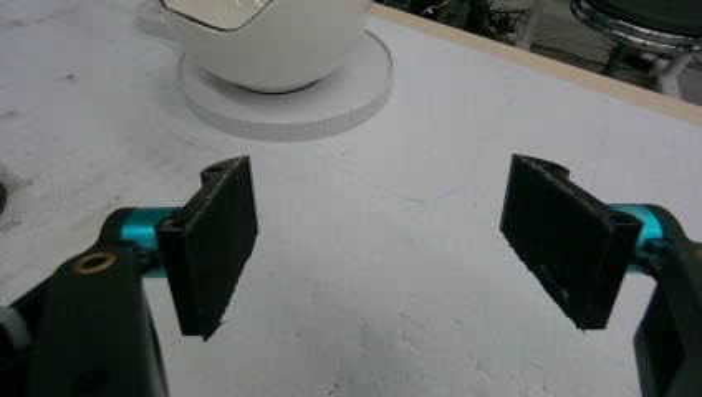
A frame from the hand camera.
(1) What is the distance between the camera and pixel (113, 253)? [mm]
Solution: Approximately 71 mm.
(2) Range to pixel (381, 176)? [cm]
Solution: 22.4 cm from the camera.
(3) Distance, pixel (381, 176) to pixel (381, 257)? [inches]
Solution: Just about 2.3 in.
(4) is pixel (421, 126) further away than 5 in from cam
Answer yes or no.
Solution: yes
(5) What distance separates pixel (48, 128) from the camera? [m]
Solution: Looks like 0.237 m.
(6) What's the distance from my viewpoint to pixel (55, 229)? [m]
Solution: 0.187 m.
